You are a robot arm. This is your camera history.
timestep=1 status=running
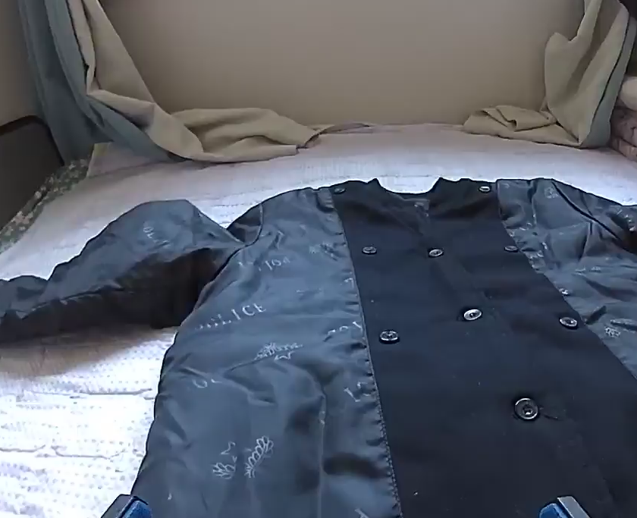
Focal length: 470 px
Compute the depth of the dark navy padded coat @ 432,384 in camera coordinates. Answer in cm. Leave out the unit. 25.2
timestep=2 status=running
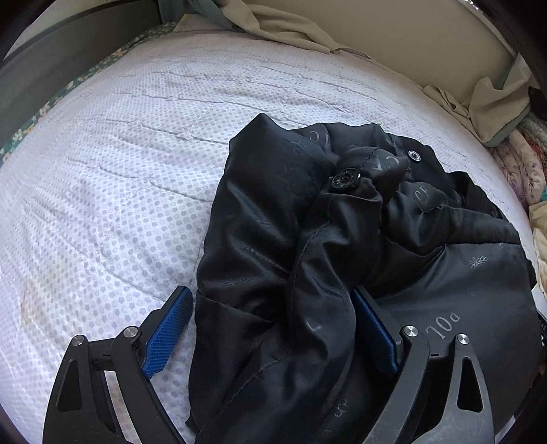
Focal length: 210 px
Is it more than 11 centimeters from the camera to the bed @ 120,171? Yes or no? yes
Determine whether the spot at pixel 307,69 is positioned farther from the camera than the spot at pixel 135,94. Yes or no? yes
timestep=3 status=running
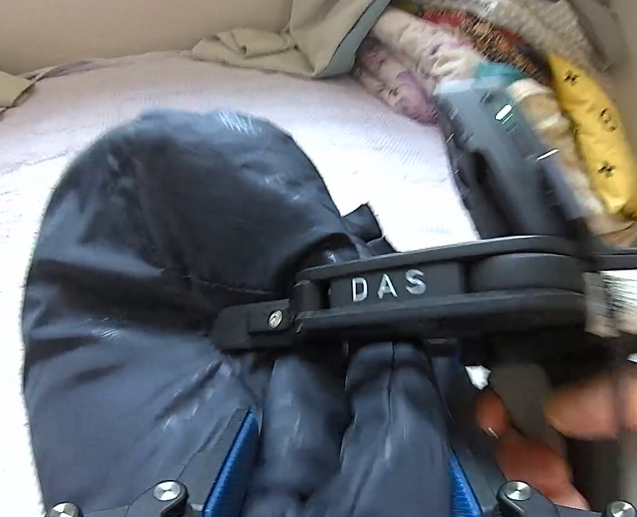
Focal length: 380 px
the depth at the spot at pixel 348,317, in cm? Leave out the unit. 9.4
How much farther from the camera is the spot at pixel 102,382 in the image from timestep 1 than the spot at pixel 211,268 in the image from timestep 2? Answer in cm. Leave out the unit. 24.4
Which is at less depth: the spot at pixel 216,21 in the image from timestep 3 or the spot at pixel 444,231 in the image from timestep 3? spot at pixel 444,231 in the image from timestep 3
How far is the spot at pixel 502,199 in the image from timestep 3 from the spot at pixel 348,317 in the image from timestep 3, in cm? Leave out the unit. 5.1
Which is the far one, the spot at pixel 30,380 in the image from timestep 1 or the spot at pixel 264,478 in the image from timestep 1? spot at pixel 30,380 in the image from timestep 1
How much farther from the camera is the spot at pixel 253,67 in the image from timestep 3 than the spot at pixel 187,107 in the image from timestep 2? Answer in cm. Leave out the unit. 49.1
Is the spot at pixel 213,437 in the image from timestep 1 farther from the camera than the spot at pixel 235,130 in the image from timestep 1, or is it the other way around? spot at pixel 235,130 in the image from timestep 1
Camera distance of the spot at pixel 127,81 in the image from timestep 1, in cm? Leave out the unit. 93.8
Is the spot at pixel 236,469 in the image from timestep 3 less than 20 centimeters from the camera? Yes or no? yes
